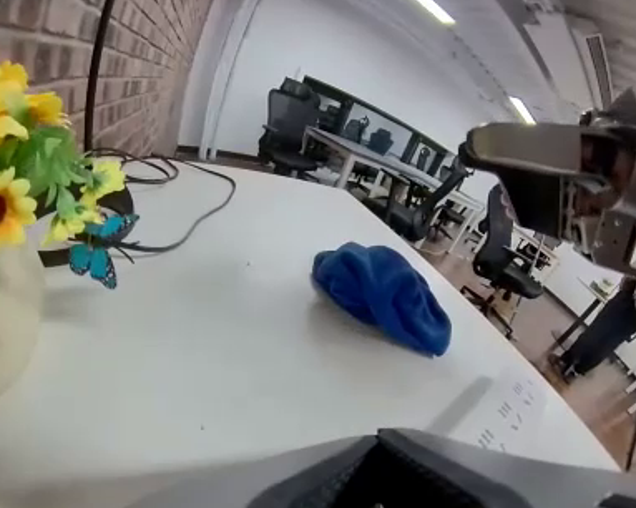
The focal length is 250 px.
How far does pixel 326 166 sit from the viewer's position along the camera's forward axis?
118.31 inches

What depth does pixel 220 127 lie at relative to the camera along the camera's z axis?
121.89 inches

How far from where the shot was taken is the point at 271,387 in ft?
0.492

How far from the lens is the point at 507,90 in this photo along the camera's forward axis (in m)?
3.307

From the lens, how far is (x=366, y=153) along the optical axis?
230.8cm

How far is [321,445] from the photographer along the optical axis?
122 millimetres

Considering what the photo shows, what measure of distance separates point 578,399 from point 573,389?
123 mm

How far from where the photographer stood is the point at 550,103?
270.1 cm

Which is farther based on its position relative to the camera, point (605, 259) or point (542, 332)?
point (542, 332)

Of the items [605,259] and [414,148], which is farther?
[414,148]

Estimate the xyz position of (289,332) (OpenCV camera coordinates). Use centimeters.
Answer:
(-2.4, 6.2, 19.7)

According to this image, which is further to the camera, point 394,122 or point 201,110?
point 394,122

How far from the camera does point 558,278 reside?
9.835 ft

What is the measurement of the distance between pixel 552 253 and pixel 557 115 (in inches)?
94.25

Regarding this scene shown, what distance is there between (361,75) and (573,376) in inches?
183.58

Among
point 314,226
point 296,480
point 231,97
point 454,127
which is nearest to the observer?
point 296,480

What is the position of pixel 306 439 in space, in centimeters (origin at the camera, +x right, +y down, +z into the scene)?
(-1.2, 10.7, 12.4)

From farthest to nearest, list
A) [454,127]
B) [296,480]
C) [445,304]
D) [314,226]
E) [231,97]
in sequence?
[454,127], [231,97], [314,226], [445,304], [296,480]

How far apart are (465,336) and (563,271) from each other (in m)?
4.652

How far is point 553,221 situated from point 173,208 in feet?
1.369

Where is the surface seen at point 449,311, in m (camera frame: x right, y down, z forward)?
(0.176, 0.074, 0.302)

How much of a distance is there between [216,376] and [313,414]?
66 mm

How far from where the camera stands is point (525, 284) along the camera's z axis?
1.473 meters
